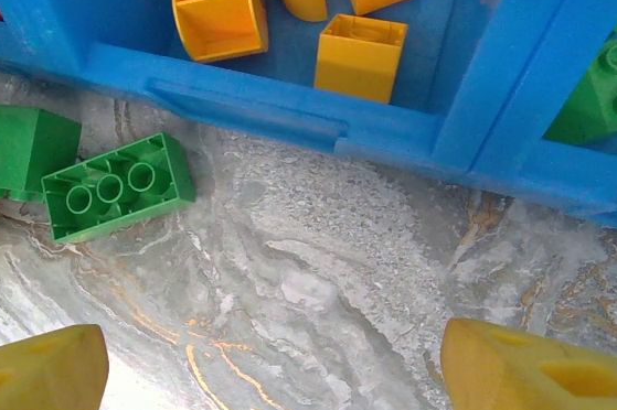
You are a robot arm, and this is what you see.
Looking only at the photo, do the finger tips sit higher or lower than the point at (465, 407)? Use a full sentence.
The finger tips are higher in the photo.
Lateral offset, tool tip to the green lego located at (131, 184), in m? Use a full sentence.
The off-center distance of the green lego located at (131, 184) from the gripper centerline is 0.061 m to the left.
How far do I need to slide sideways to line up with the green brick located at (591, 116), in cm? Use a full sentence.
Seen from the wrist camera, the green brick located at (591, 116) is offset from the fingertips by 11.0 cm to the right.
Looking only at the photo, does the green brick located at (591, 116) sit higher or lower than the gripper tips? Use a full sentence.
In the photo, the green brick located at (591, 116) appears higher than the gripper tips.
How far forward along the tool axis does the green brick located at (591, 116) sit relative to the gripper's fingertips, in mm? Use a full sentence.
To be level with the green brick located at (591, 116), the gripper must still advance 73 mm.
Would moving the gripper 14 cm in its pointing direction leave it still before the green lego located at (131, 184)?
no
